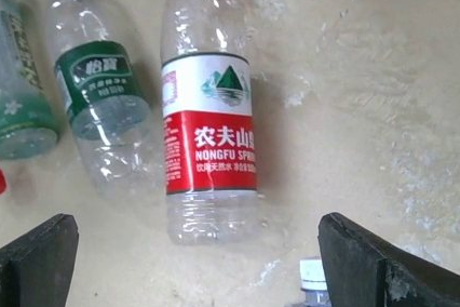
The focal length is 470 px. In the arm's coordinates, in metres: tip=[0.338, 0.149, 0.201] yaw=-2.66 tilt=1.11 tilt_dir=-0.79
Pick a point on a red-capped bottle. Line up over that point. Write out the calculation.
Red-capped bottle: at (211, 159)
Going straight down, the gripper lands at: (346, 227)
Error right in the image ≈ -0.068 m
Error up in the image ≈ 0.043 m
Image right, in the arm's axes = (cos(yaw), sin(yaw)) = (cos(-2.66), sin(-2.66)) = (-0.886, -0.463)
Image up, in the arm's axes = (-sin(yaw), cos(yaw)) = (0.463, -0.886)
Move = error right * image right + error up * image up = -0.068 * (-0.886, -0.463) + 0.043 * (0.463, -0.886) = (0.080, -0.007) m
Target = tip + move = (0.338, 0.149) + (0.080, -0.007) = (0.418, 0.142) m
Length of the move = sqrt(0.080^2 + (-0.007)^2) = 0.080 m
Lined up already (within 0.02 m)? 0.080 >= 0.02, so no
